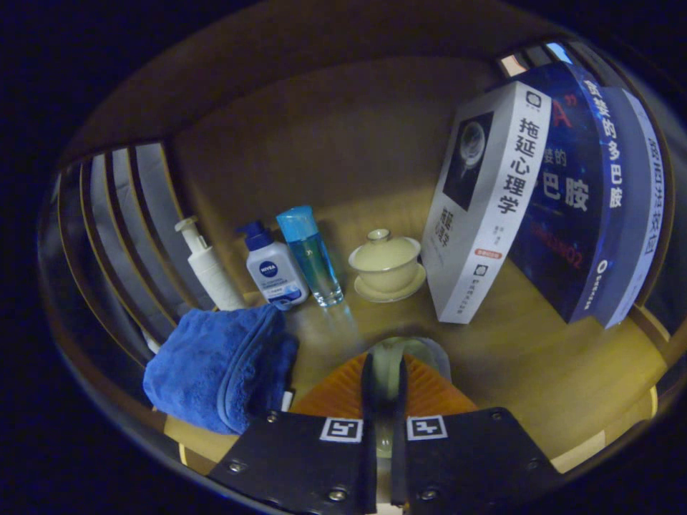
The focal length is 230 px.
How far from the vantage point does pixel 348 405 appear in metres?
0.075

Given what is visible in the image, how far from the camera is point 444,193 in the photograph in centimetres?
25.2

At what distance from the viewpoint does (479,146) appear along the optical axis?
15.7 cm

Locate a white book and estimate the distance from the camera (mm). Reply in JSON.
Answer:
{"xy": [485, 207], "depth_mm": 143}

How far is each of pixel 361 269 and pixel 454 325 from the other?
11.8 cm

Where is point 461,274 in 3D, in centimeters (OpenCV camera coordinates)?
(9.4, 1.5, 17.2)

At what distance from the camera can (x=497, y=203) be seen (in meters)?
0.136

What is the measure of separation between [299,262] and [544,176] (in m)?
0.279

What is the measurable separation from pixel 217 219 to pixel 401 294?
314 mm

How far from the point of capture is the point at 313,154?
291 millimetres

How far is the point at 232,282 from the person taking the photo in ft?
1.065

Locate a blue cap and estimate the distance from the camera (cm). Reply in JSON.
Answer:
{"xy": [255, 236], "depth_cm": 27.9}

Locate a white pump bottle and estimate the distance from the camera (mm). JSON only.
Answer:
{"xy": [210, 267], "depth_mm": 289}

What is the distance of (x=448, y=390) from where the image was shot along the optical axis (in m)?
0.079

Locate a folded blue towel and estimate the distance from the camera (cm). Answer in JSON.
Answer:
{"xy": [220, 368], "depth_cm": 15.5}

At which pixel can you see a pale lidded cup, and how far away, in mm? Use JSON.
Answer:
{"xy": [386, 261], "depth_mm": 241}

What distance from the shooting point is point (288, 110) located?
0.260 meters

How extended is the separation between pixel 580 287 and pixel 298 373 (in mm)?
283

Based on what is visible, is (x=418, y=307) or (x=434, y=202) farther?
(x=434, y=202)

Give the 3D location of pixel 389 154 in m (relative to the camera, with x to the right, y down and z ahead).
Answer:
(0.056, -0.160, 0.283)

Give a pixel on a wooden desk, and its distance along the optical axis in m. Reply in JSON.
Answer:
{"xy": [554, 365], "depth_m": 0.112}

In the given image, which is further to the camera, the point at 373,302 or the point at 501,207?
the point at 373,302

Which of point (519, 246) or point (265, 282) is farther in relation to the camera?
point (265, 282)
